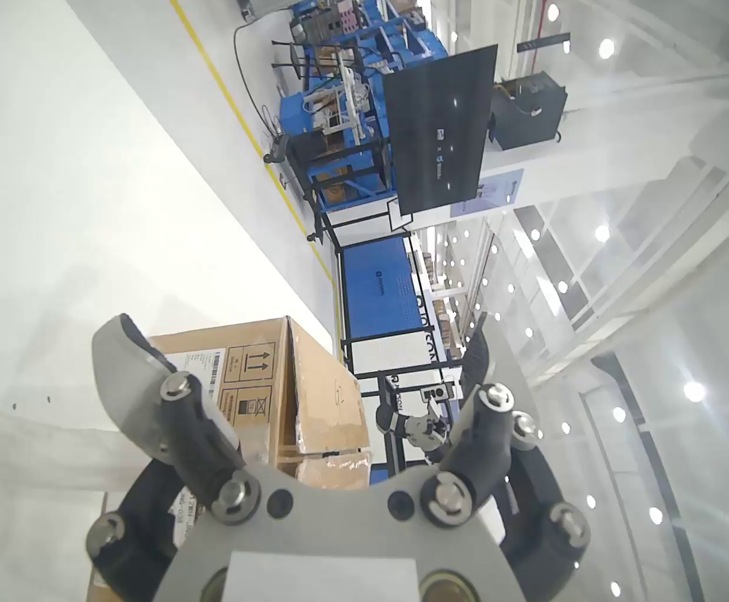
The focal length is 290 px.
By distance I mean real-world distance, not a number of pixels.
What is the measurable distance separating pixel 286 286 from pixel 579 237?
5.40 metres

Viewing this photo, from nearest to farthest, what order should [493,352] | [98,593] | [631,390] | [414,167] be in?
[493,352] < [98,593] < [414,167] < [631,390]

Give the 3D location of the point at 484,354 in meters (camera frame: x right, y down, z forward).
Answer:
(0.043, 0.019, 0.105)

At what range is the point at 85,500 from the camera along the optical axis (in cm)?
19.1

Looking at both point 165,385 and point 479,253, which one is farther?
point 479,253

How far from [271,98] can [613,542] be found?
739.0 cm

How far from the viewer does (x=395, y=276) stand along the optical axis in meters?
3.87

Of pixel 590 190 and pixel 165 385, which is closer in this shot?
pixel 165 385

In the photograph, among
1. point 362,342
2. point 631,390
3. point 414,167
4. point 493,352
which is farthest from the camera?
point 631,390

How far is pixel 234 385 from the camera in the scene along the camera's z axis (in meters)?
0.23

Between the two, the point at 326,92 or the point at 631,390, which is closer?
the point at 326,92

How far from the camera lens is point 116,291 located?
0.25m

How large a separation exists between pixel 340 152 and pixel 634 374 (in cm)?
505.6

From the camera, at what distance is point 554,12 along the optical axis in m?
3.57

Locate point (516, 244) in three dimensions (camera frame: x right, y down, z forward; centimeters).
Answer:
(275.1, -102.8, 530.7)

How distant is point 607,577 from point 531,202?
5580mm

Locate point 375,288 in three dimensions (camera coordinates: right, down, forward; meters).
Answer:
(0.140, -0.162, 3.842)

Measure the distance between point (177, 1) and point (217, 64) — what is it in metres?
0.41

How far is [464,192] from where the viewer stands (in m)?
3.00

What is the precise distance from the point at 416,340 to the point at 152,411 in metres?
3.39

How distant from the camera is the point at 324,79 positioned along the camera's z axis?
3531 mm

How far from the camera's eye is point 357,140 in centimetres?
279.8

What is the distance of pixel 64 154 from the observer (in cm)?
21.7
